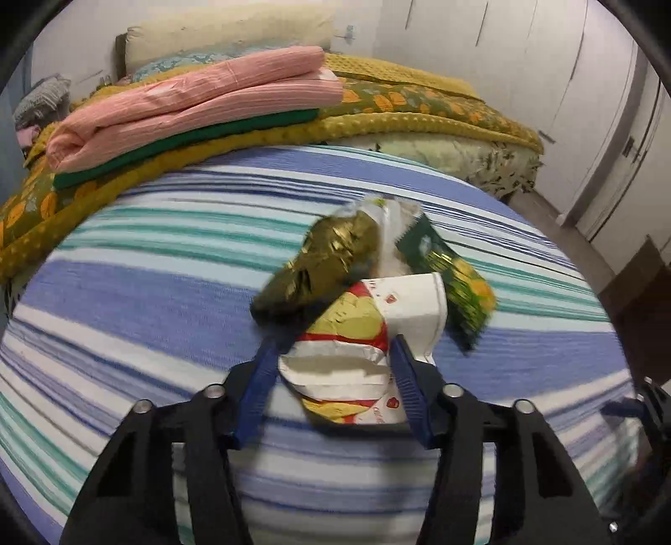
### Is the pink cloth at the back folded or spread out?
The pink cloth is folded and lying on top of other fabric.

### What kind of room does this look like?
It looks like a bedroom, with a bed near pale cupboard doors.

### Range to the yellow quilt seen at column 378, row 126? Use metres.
0.343 meters.

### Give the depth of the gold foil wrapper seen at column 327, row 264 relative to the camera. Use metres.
0.123 meters.

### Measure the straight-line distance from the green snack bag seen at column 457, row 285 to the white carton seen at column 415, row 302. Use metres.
0.041 meters.

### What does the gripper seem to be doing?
Picking up empty snack wrappers

